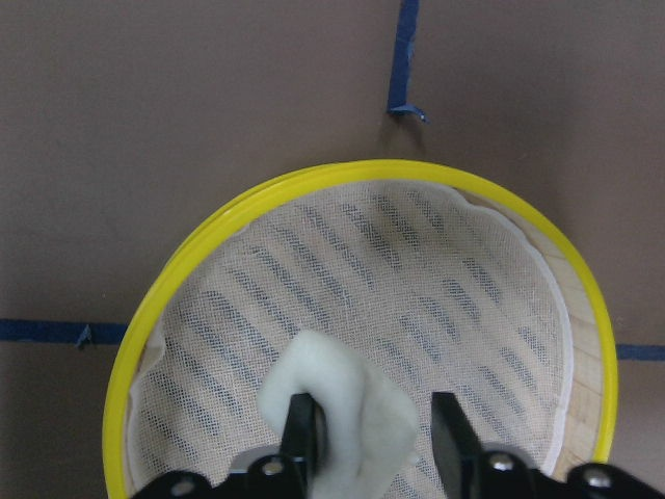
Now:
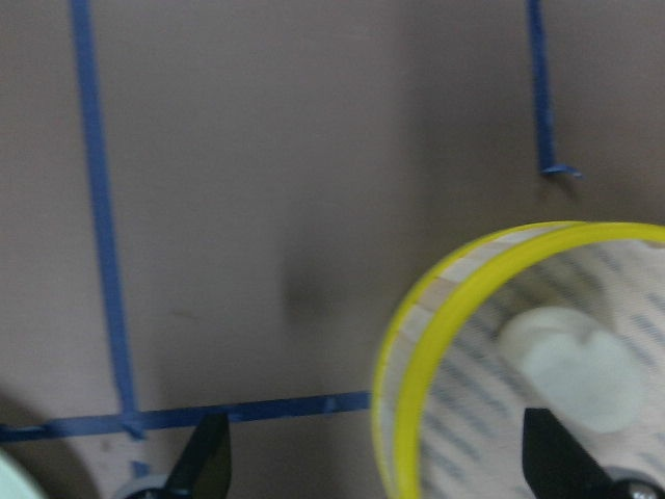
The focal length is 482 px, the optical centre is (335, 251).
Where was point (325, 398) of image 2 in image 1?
[84, 326]
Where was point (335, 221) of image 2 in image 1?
[129, 115]
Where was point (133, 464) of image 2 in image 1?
out of view
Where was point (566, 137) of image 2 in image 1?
[423, 77]
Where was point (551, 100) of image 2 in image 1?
[413, 30]
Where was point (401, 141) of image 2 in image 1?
[229, 35]
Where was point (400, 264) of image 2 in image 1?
[205, 183]
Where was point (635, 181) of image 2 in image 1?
[488, 142]
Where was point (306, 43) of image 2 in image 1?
out of view
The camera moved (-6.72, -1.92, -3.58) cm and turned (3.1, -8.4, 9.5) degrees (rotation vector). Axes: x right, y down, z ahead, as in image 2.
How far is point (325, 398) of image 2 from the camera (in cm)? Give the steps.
Match in image 1: (84, 326)
Lens distortion: small
Corrected for the turn = (84, 326) rotated by (-3.1, 8.4, -9.5) degrees = (182, 381)
Parallax in x = 182 − 325 = -143 px
Pixels from centre = 182 − 335 = -153 px
Depth = (focal length × move right − pixels from centre × move ahead) ÷ parallax = (482 × (-6.72) − (-153) × (-3.58)) ÷ (-143) = (-3239.04 − 547.74) ÷ (-143) = -3786.78 ÷ (-143) = 26.5 cm
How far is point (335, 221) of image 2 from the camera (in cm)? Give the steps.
Match in image 1: (129, 115)
Lens distortion: small
Corrected for the turn = (129, 115) rotated by (-3.1, 8.4, -9.5) degrees = (194, 177)
Parallax in x = 194 − 335 = -141 px
Pixels from centre = 194 − 335 = -141 px
Depth = (focal length × move right − pixels from centre × move ahead) ÷ parallax = (482 × (-6.72) − (-141) × (-3.58)) ÷ (-141) = (-3239.04 − 504.78) ÷ (-141) = -3743.82 ÷ (-141) = 26.6 cm
